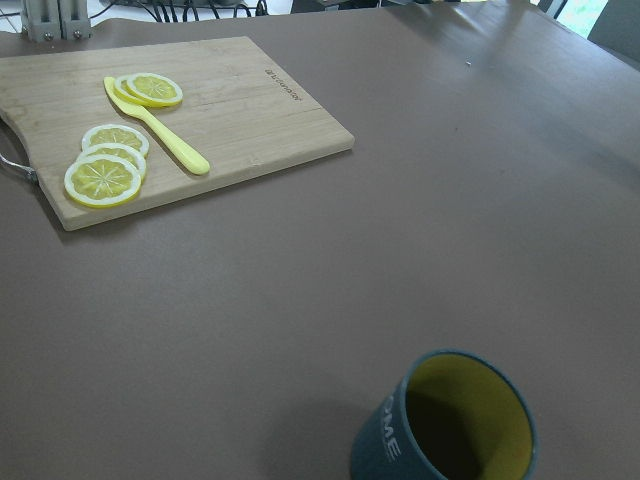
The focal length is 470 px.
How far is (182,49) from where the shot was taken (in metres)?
0.53

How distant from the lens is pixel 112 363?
295mm

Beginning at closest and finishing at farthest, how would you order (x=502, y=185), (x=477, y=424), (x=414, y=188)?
(x=477, y=424) → (x=414, y=188) → (x=502, y=185)

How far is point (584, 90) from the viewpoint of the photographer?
71.0 cm

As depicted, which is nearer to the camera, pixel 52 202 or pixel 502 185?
pixel 52 202

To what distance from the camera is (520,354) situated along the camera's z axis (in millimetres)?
358

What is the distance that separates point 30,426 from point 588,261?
18.40 inches

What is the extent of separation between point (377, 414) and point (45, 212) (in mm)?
294

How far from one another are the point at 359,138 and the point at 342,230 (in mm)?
146

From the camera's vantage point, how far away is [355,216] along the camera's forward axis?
0.43 meters

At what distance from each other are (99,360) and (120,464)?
6.8 centimetres

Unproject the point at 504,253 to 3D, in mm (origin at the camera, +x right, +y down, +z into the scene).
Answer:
(170, 10, 431)

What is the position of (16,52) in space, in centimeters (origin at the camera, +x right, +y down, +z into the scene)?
(-31.1, -19.5, 47.3)

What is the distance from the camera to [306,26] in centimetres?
67.0

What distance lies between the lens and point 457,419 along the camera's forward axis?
270 mm

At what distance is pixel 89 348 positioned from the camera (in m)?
0.30

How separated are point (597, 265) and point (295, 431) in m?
0.34

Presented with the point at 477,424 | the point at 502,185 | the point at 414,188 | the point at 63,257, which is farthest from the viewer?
the point at 502,185

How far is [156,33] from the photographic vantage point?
564 mm

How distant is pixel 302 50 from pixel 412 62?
161 millimetres

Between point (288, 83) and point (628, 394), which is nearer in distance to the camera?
point (628, 394)

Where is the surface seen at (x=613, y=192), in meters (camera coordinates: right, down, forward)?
(0.338, -0.058, 0.535)

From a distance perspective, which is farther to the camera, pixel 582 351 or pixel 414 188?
pixel 414 188
